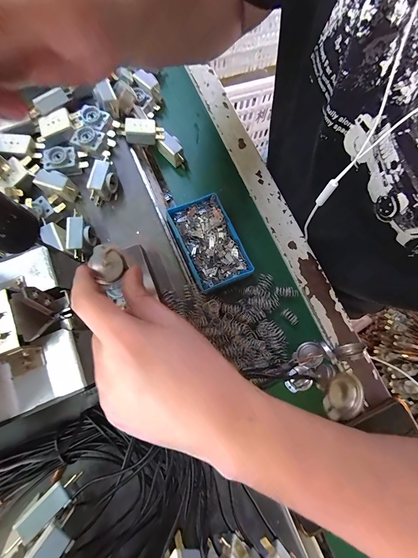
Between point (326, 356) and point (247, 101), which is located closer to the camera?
point (326, 356)

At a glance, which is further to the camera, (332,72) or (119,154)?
(119,154)

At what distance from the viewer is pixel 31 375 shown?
0.632 feet

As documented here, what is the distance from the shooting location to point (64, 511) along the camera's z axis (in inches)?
7.79

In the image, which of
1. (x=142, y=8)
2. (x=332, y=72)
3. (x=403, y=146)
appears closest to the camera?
(x=142, y=8)

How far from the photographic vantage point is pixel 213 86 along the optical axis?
377 millimetres

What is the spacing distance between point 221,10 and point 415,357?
0.644 meters

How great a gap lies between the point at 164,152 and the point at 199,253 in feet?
0.501

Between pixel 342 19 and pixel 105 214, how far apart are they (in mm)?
286

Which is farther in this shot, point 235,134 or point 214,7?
point 235,134

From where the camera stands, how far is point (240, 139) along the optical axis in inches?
14.20

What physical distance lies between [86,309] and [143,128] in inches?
10.98

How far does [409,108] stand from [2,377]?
363mm

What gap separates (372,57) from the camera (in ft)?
0.618

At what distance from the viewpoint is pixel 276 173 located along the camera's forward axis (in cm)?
35.3

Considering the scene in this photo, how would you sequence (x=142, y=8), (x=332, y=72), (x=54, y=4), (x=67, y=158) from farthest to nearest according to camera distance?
(x=67, y=158) > (x=332, y=72) > (x=142, y=8) > (x=54, y=4)

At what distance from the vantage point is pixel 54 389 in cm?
19.1

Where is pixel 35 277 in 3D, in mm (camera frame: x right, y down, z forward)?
(-144, -1, 207)

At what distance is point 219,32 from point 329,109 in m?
0.148

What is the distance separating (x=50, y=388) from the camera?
0.193m

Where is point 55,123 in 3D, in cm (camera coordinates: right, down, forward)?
(-18.5, -18.7, 30.1)

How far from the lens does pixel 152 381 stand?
139 mm

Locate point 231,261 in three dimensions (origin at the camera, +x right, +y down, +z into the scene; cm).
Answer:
(2.9, -2.2, 31.9)
